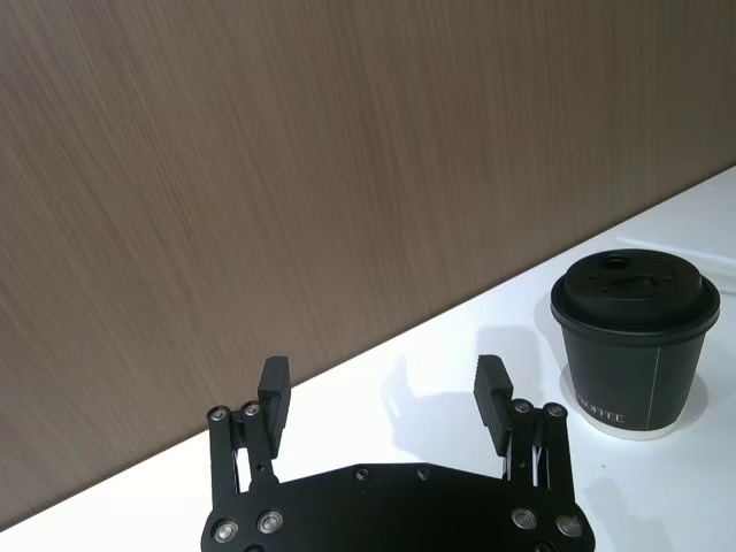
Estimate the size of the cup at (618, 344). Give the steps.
True span ≈ 11.4 cm
Opposite edges: (591, 417), (654, 251)
Span in the image = sqrt((654 - 591)^2 + (417 - 251)^2) = 178 px
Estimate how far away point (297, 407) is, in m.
0.41
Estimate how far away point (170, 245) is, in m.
0.35
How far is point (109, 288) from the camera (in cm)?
34.0
